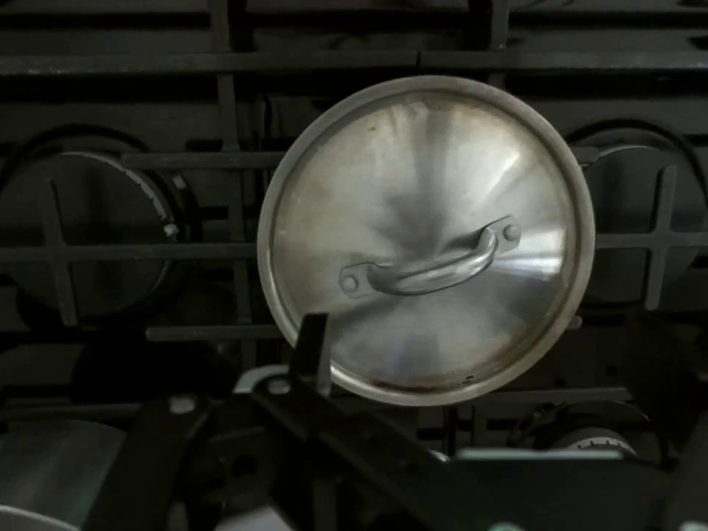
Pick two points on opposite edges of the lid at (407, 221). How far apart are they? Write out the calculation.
Physical span ≈ 19.2 cm
Edge pixels: (306, 130), (547, 347)
Span in pixels = √((547 - 306)² + (347 - 130)²) = 324 px
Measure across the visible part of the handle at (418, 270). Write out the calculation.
Physical span ≈ 10.4 cm
Edge pixels: (346, 293), (520, 238)
Span in pixels = √((520 - 346)² + (293 - 238)²) = 182 px
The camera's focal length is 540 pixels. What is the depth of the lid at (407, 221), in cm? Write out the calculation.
Depth = focal length × physical span / span in pixels = 540 × 19.2 / 324 = 32.0 cm
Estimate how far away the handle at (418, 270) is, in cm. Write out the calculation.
Depth = focal length × physical span / span in pixels = 540 × 10.4 / 182 = 30.9 cm
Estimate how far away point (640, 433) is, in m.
0.39
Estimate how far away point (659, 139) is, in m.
0.34
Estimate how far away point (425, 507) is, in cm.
7.4
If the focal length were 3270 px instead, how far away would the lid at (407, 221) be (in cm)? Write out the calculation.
Depth = focal length × physical span / span in pixels = 3270 × 19.2 / 324 = 193.8 cm
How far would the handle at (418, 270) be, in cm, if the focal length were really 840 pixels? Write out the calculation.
Depth = focal length × physical span / span in pixels = 840 × 10.4 / 182 = 48.0 cm
